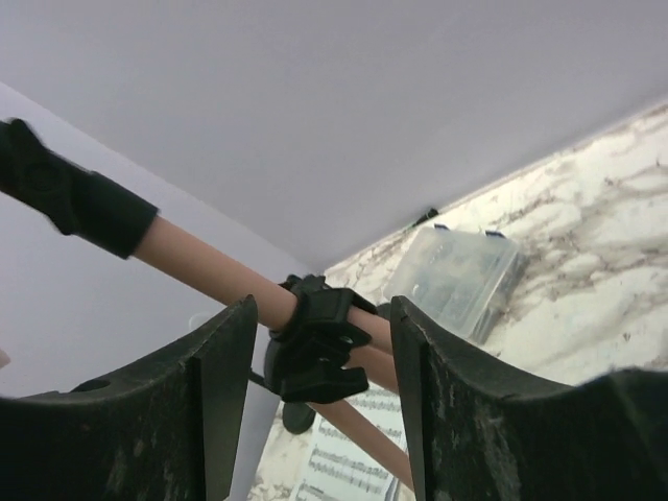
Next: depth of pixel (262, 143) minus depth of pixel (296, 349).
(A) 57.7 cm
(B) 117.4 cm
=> (A) 57.7 cm
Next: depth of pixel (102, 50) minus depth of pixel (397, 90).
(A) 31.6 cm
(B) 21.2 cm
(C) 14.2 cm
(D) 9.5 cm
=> (D) 9.5 cm
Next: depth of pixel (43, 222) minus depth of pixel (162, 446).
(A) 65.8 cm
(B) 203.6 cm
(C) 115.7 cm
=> (A) 65.8 cm
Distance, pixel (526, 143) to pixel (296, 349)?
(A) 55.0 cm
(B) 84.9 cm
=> (A) 55.0 cm
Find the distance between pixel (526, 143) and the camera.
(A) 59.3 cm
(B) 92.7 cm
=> (A) 59.3 cm
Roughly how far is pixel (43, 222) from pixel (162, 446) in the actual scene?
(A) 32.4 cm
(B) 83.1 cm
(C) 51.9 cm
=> (B) 83.1 cm
